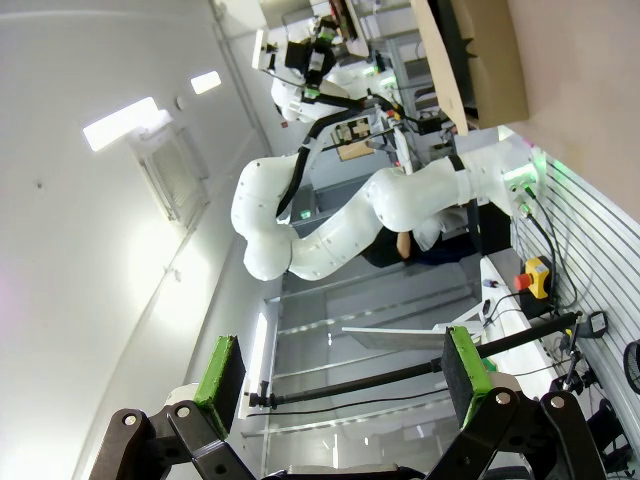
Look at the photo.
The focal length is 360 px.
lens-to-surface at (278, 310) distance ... 4.09 m.
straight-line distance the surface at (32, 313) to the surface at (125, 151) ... 1.41 m.
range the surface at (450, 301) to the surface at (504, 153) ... 3.02 m.
